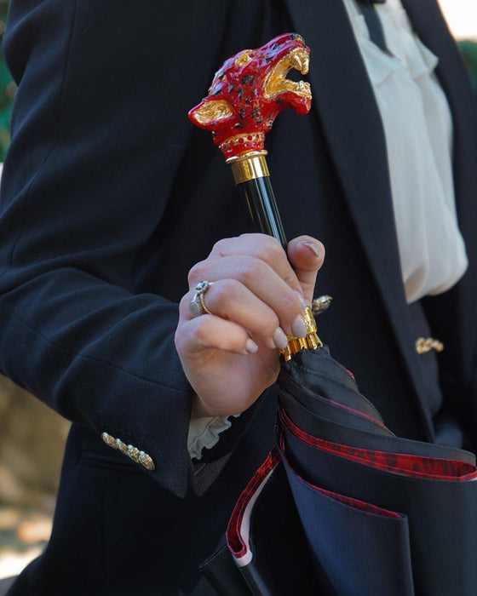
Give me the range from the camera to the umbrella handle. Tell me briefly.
Roughly 24.5 inches.
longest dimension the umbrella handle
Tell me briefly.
Roughly 7.1 inches.
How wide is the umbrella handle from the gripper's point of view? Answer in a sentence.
I'd estimate 2.5 inches.
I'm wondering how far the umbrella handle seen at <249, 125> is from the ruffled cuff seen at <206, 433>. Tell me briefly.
About 8.2 inches apart.
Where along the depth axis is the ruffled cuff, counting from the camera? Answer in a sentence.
It's about 27.7 inches away.
